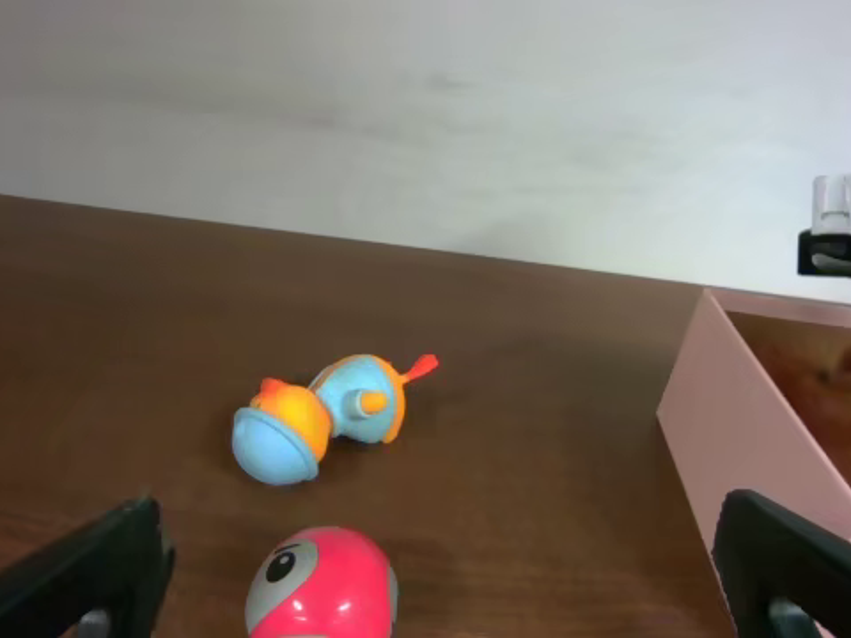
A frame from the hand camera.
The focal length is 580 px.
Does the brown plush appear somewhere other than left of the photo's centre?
yes
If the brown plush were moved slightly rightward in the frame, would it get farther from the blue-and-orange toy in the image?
yes
